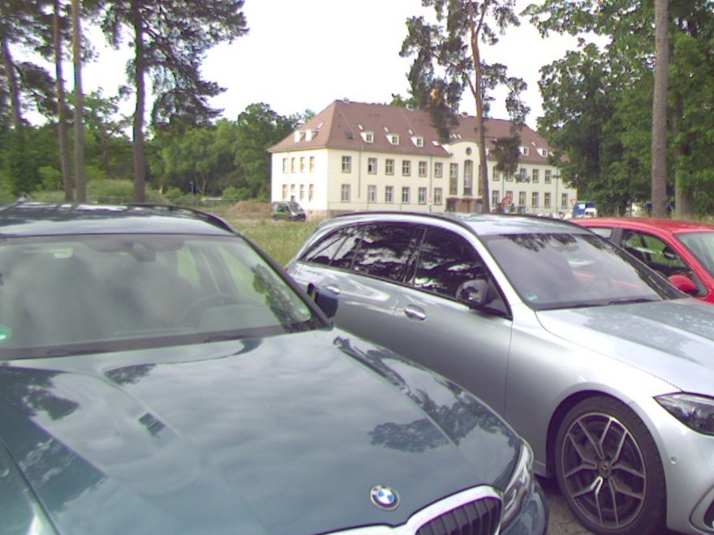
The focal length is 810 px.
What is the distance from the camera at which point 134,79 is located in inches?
1710

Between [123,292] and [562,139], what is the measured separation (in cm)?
7305

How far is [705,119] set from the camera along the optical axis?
4569 cm

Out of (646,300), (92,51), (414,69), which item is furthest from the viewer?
(414,69)

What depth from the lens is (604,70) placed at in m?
74.9

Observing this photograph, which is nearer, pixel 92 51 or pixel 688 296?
pixel 688 296

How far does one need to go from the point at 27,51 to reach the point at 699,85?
41.5 m

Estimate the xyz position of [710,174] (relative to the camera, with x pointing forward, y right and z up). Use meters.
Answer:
(44.60, 20.66, 5.17)

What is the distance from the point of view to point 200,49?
4930 centimetres

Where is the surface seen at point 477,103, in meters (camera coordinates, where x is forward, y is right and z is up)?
(57.14, 8.79, 11.44)

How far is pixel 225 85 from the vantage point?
5010cm

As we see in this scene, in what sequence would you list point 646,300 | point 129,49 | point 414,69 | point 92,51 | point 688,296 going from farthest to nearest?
point 414,69 → point 92,51 → point 129,49 → point 688,296 → point 646,300

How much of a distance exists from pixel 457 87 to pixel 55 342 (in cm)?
5673

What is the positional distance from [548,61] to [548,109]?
451cm

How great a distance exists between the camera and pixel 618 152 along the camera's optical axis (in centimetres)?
7233

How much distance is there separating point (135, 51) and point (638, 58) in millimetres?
28278

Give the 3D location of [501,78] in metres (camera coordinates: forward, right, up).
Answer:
(57.20, 10.60, 13.28)

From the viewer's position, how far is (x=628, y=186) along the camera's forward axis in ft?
230

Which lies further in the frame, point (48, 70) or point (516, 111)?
point (516, 111)

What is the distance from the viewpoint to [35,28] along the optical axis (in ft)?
167

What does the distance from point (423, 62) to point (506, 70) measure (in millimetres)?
6160

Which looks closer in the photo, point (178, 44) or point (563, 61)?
point (178, 44)

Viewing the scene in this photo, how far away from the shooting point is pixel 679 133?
4491 centimetres
